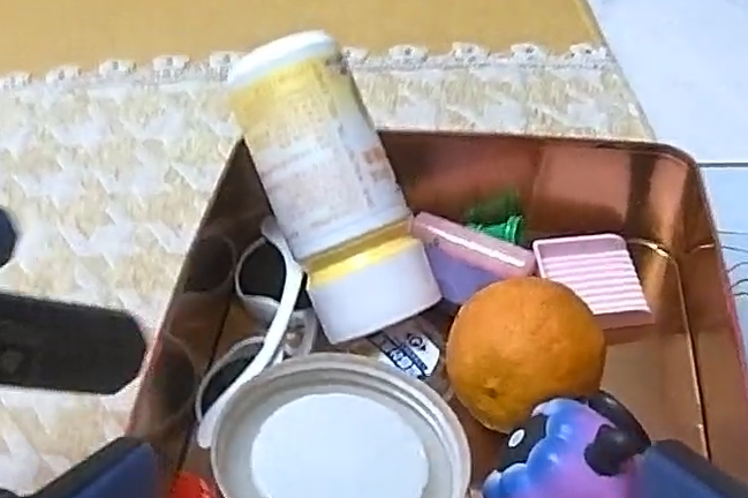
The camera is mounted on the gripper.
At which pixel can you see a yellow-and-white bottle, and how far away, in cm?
(322, 180), 29.1 cm

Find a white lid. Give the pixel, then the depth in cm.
(339, 462), 24.7 cm

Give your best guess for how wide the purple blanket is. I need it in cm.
Not visible.

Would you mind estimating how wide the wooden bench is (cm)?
Not visible.

